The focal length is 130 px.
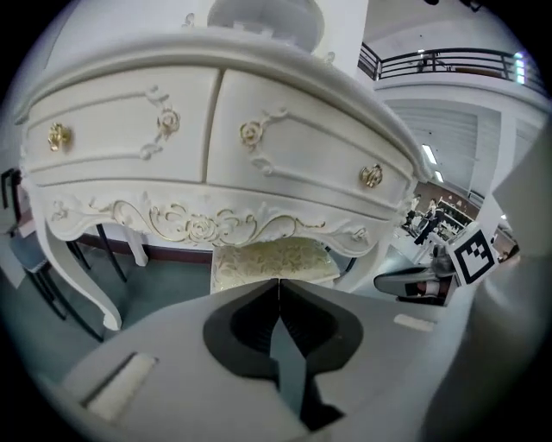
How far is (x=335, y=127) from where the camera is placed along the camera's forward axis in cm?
12.4

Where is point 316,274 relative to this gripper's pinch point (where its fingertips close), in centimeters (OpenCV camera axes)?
(9.6, 9.7, 21.4)

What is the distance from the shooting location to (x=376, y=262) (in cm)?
33.0

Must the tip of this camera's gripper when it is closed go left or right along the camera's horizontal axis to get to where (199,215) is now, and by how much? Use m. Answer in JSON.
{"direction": "left", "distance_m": 0.099}

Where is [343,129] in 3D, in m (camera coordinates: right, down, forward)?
(0.078, -0.105, 0.127)

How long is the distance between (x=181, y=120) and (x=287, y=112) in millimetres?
106

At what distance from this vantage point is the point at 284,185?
153 millimetres

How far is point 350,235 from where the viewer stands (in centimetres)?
21.0

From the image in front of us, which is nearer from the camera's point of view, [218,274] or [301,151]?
[301,151]

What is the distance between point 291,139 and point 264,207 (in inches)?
3.31

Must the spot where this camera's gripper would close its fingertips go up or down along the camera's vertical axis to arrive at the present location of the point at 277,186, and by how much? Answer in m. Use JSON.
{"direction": "up", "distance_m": 0.092}

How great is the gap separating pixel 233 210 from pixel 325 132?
0.140 m

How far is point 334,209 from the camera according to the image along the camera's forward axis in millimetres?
182

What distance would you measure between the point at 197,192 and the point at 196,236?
5.6 centimetres

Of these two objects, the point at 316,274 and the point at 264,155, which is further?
the point at 316,274

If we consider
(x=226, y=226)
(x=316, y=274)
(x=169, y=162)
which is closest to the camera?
(x=169, y=162)

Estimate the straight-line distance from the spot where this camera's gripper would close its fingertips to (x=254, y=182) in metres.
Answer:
0.106

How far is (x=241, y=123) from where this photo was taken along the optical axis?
110 mm

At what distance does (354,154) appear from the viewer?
143 mm

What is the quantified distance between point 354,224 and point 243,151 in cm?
19.7

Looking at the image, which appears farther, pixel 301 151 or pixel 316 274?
pixel 316 274

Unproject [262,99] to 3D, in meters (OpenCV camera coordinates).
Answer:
(-0.015, -0.117, 0.101)

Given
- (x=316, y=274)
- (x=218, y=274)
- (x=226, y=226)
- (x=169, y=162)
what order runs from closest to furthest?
(x=169, y=162), (x=226, y=226), (x=218, y=274), (x=316, y=274)

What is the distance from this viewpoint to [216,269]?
0.266m

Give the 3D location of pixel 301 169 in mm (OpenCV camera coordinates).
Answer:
(27, -58, 146)

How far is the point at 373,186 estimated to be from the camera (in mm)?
169

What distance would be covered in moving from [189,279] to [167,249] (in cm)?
20.7
